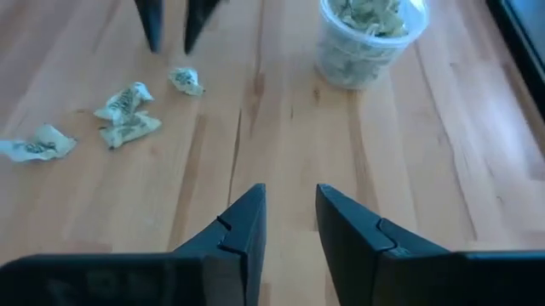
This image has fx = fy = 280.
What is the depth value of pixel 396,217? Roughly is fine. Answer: around 0.26 meters
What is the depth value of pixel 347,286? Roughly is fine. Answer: around 0.08 meters
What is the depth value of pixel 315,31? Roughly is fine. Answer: around 0.36 meters
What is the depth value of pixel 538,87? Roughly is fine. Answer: around 0.34 meters
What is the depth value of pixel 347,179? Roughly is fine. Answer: around 0.27 meters
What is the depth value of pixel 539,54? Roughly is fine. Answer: around 0.35 meters
